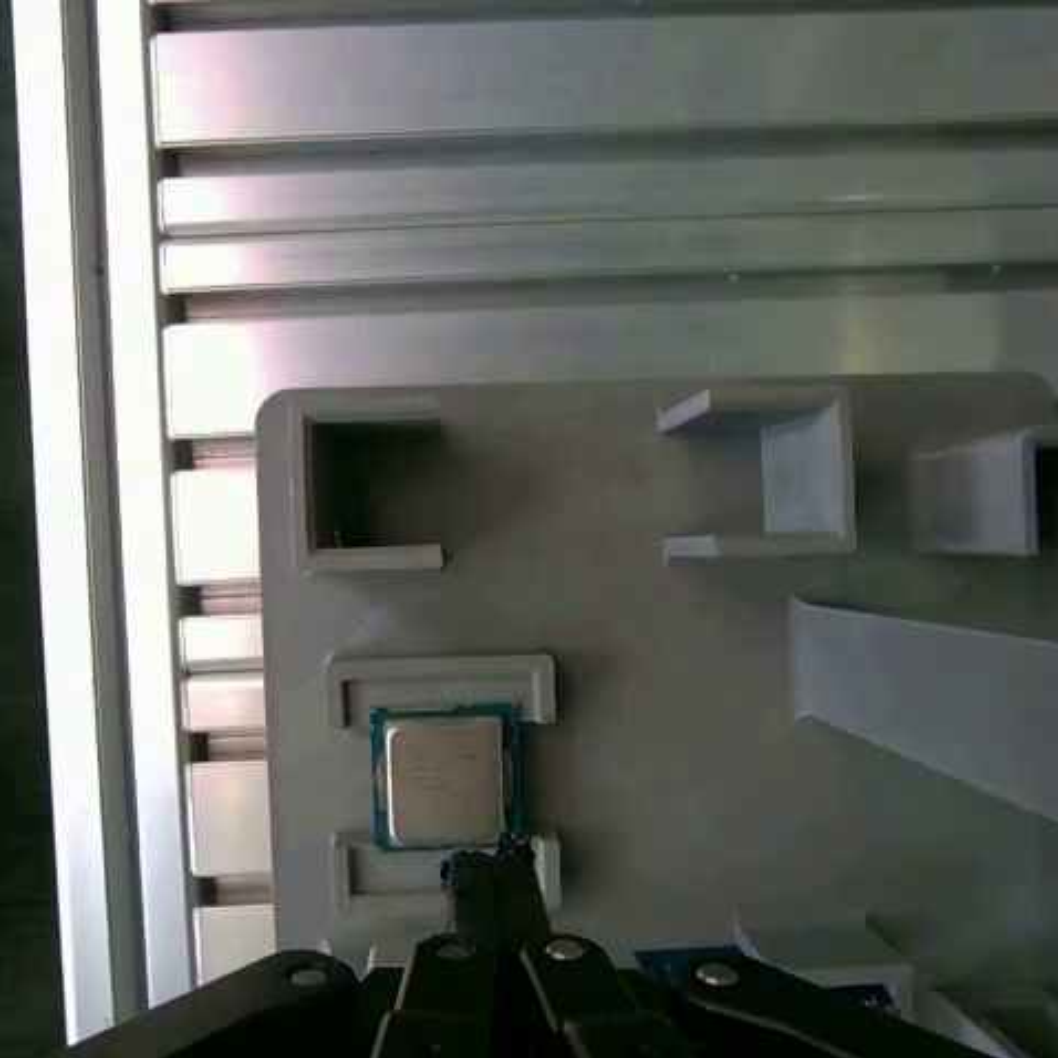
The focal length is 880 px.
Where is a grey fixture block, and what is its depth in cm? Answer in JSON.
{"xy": [1056, 488], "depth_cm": 21.8}
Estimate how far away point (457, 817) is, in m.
0.221
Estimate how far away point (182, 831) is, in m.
0.241
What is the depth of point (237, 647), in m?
0.240
